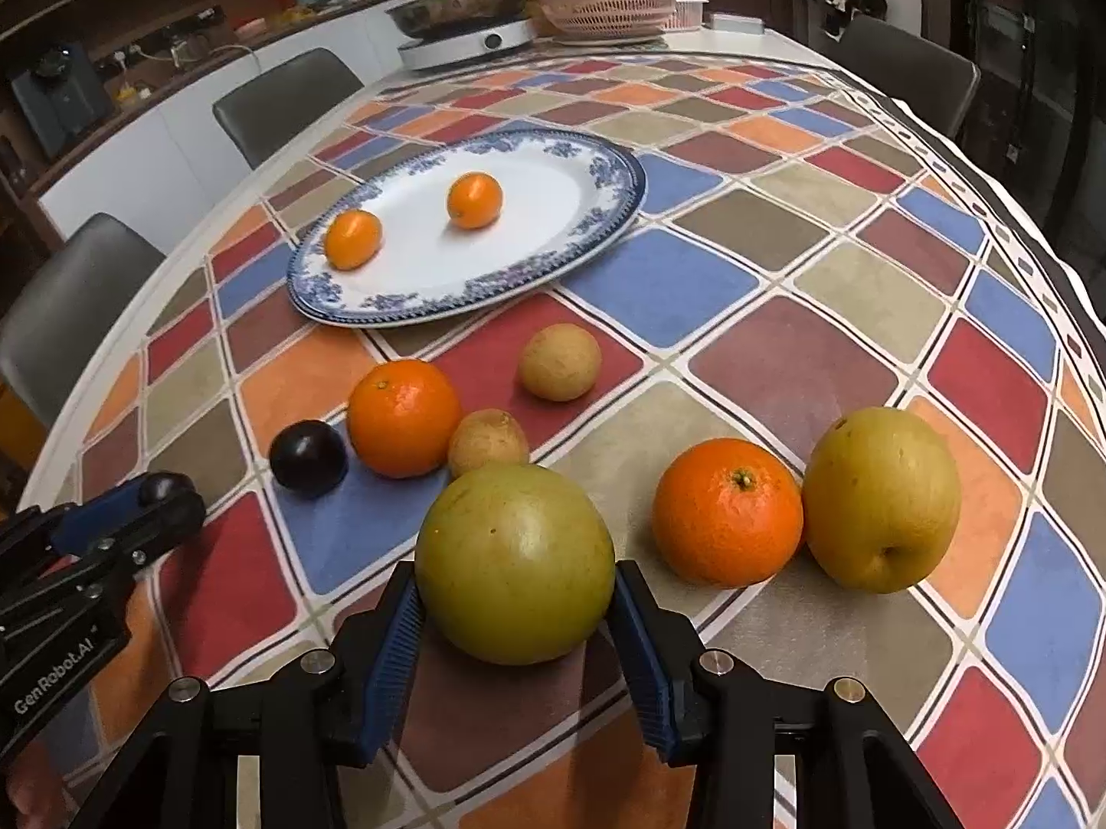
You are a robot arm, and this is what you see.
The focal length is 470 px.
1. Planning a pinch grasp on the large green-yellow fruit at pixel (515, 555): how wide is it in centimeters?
approximately 4.6 cm
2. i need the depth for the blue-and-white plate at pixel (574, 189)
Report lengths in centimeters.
approximately 24.5 cm
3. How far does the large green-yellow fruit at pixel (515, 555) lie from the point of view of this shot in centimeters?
approximately 9.4 cm
